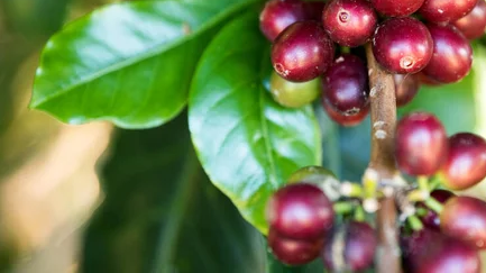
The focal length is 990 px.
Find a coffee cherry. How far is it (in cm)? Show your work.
Position in the image: (300, 212)
Edges: (266, 207), (333, 217)
Size in the image = sqrt((333 - 266)**2 + (217 - 207)**2) = 68 px
Actual size ~ 1.3 cm
Distance = focal length * actual size / size in the image = 990 * 1.3 / 68 = 18.9 cm
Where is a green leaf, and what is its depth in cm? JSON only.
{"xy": [131, 58], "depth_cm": 25.4}
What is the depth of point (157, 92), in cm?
25.2
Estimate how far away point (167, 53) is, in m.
0.258
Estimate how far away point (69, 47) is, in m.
0.249
